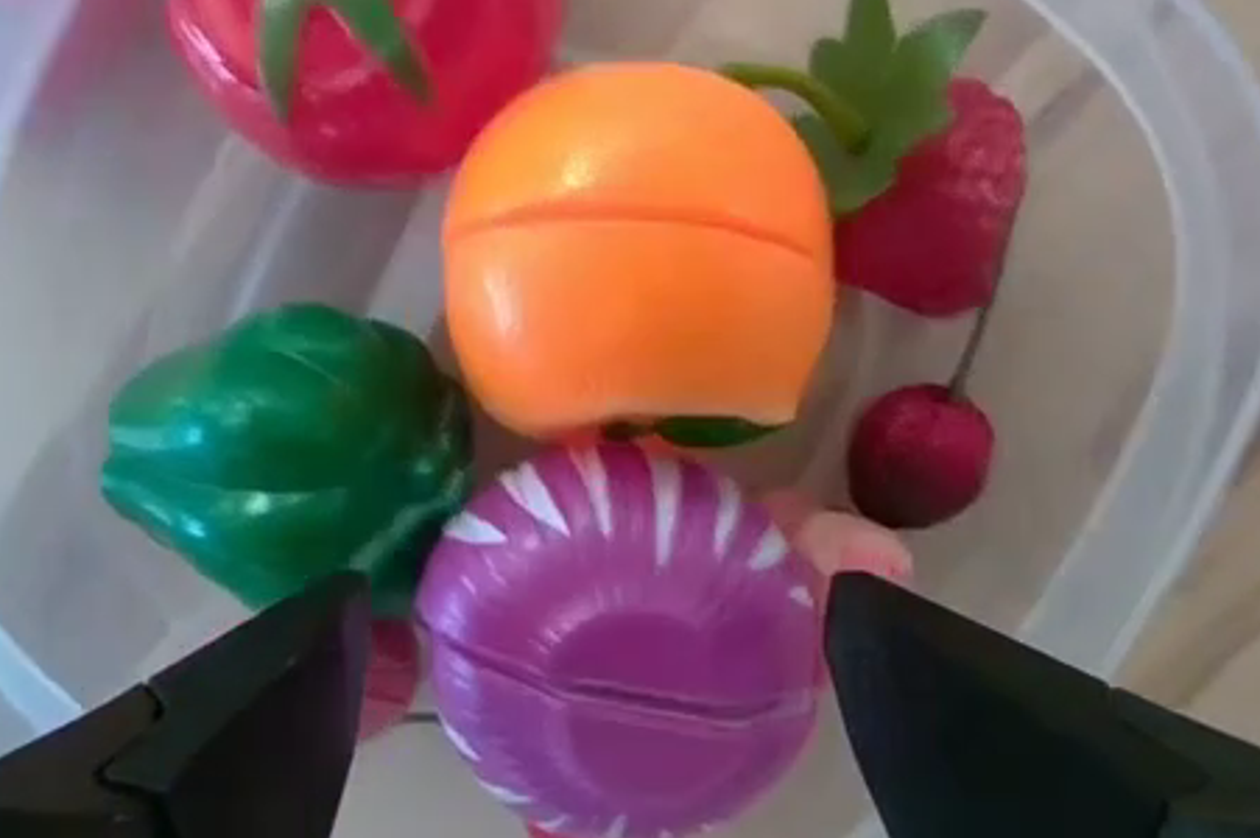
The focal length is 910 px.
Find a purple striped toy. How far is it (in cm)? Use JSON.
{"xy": [610, 635], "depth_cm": 10.2}
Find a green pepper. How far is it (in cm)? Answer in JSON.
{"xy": [283, 453], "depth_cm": 11.7}
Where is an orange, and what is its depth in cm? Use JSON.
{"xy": [643, 252], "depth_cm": 10.2}
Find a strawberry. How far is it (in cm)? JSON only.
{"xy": [942, 188], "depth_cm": 12.3}
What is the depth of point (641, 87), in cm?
10.6
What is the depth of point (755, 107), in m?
0.107
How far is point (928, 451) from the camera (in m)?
0.141
